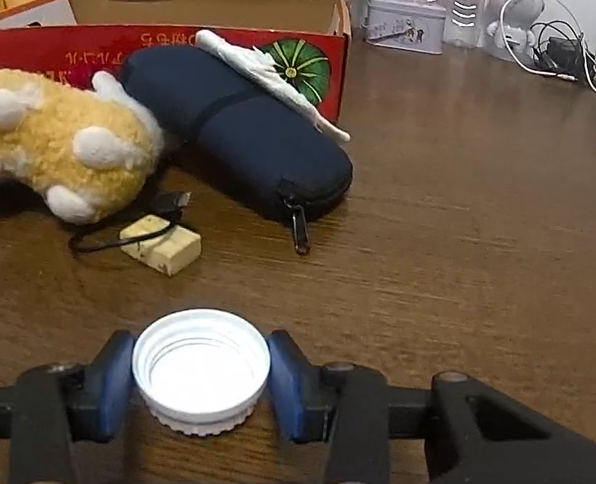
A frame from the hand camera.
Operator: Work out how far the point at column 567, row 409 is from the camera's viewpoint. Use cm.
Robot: It's roughly 17.6 cm from the lens.
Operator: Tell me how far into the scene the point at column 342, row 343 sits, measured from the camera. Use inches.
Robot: Around 7.8 in.
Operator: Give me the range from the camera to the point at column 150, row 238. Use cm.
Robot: About 21.0 cm from the camera.
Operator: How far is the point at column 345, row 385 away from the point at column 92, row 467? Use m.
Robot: approx 0.093 m
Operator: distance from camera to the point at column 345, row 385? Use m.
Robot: Somewhere near 0.097 m.
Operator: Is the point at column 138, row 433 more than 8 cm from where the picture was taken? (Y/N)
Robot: Y.
